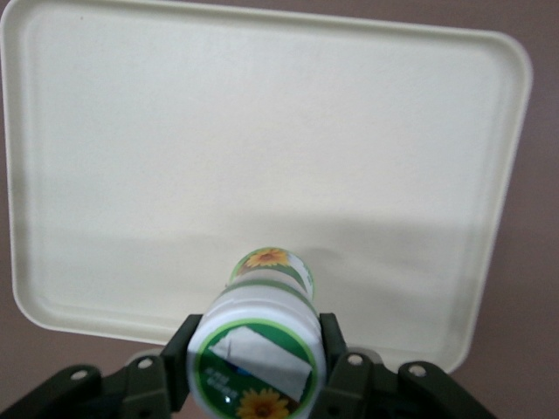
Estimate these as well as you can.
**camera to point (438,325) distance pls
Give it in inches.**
11.0 in

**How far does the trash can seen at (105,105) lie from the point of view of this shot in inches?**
not in the image

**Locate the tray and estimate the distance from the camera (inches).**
(262,131), 10.2 in

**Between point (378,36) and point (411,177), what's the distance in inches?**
4.2 in

